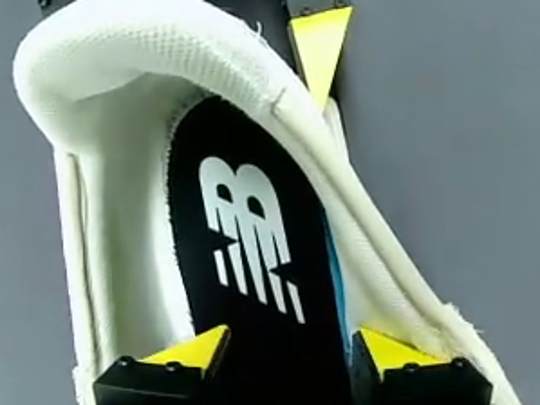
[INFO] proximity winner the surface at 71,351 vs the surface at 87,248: surface at 87,248
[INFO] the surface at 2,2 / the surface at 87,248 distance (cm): 21
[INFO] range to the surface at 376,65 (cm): 16
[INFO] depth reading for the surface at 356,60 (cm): 16
